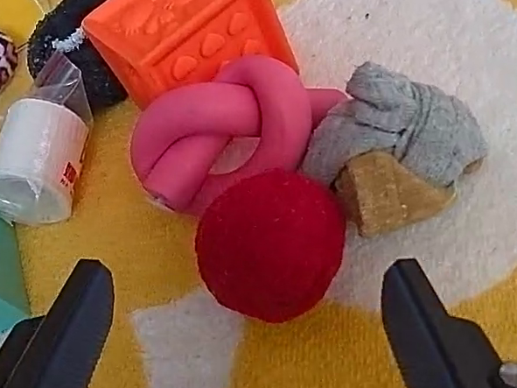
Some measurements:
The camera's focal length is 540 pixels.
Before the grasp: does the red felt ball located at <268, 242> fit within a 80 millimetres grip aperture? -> Yep
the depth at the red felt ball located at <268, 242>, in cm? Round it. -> It's about 13 centimetres away.
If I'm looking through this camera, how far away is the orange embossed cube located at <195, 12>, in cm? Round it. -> The orange embossed cube located at <195, 12> sits about 18 centimetres away.
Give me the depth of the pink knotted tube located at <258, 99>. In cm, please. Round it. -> It's 16 centimetres away.
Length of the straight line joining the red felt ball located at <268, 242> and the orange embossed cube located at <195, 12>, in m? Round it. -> That's roughly 0.08 metres.
